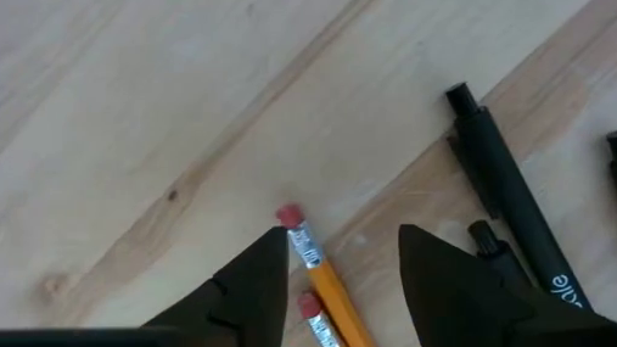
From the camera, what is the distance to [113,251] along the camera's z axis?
13.3cm

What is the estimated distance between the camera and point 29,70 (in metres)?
0.121

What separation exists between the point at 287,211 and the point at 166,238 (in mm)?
43

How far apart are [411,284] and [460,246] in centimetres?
4.3

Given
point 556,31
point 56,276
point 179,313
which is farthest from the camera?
point 56,276

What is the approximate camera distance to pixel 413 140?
12.3cm

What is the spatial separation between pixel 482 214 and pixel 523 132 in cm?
2.9

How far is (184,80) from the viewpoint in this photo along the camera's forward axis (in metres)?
0.120

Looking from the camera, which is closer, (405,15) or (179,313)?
(179,313)

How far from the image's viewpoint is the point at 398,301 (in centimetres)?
13.5

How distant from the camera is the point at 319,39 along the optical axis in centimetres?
11.7

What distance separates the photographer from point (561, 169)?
12.4 cm

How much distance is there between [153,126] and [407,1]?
0.086 m

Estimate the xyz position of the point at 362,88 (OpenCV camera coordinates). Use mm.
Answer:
(16, -26, 120)

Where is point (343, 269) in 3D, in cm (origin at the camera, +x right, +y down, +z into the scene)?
(1.2, 3.2, 13.3)

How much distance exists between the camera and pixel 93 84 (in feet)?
0.398

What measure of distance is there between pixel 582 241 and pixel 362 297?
74 mm

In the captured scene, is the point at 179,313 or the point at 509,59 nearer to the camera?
the point at 179,313

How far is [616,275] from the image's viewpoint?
130 millimetres

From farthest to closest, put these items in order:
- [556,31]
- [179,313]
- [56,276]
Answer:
[56,276] → [556,31] → [179,313]

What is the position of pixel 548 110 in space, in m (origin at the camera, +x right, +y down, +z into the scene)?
(0.073, -0.019, 0.120)

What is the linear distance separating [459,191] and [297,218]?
5.2 cm
